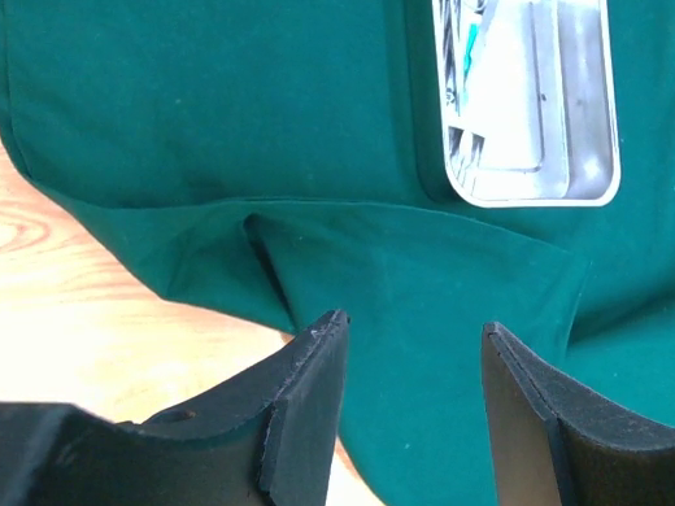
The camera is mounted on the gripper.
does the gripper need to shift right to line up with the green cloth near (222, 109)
no
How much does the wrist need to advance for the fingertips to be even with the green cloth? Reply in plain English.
About 16.4cm, forward only.
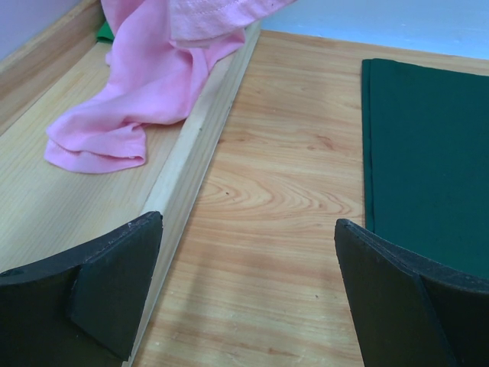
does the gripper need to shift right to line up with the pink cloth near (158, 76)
no
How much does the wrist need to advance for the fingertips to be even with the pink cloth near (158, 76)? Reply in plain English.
About 21.8cm, forward only.
